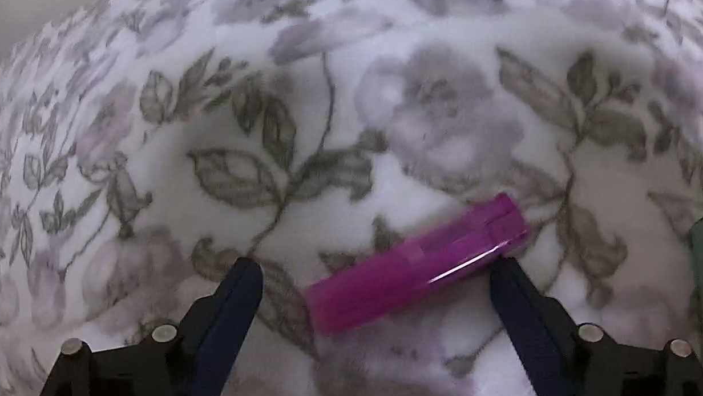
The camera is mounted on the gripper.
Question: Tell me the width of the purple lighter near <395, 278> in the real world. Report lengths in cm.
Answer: 1.9 centimetres

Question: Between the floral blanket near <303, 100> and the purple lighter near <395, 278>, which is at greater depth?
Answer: Probably the floral blanket.

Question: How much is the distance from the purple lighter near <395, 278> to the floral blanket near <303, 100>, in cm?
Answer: The distance is about 9.4 centimetres.

